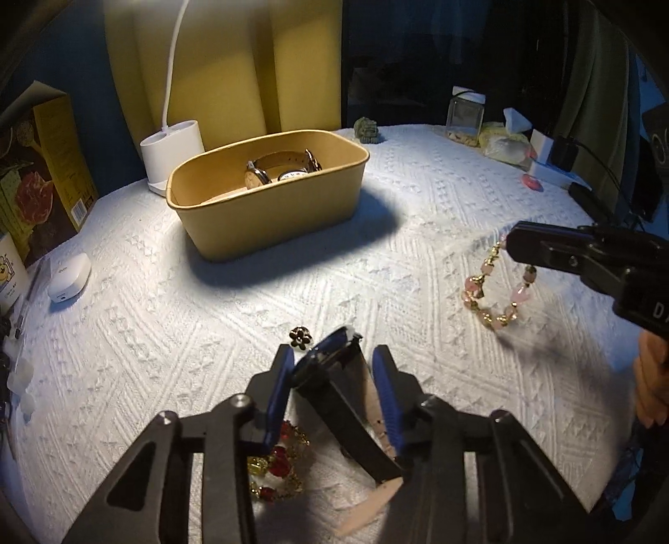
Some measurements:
Question: I want to know how far the tan box at pixel (267, 196) is from the camera.
1) 10.3cm
2) 15.6cm
3) 6.8cm
Answer: 2

Question: What's the straight distance from the tan box at pixel (267, 196) over to the red disc at pixel (530, 182)?
1) 73.8cm
2) 40.1cm
Answer: 2

Question: What's the as-the-crow-flies distance from the dark watch at pixel (330, 359) to the jar at pixel (464, 112)?
1) 49.1cm
2) 14.9cm
3) 27.0cm
4) 89.3cm
Answer: 1

Question: Calculate the distance from the spot at pixel (200, 408) to the spot at pixel (519, 141).
1) 81.5cm
2) 122.6cm
3) 54.2cm
4) 36.0cm
Answer: 3

Question: distance from camera to the red disc at pixel (530, 182)?
1) 29.4cm
2) 15.9cm
3) 8.6cm
4) 4.6cm
Answer: 1

Question: Tell me the distance from the viewpoint to the dark watch at pixel (330, 359).
1) 23.8cm
2) 10.9cm
3) 5.0cm
Answer: 2

Question: What's the depth of the jar at pixel (464, 112) in this frame?
1) 34.7cm
2) 19.7cm
3) 11.2cm
Answer: 1

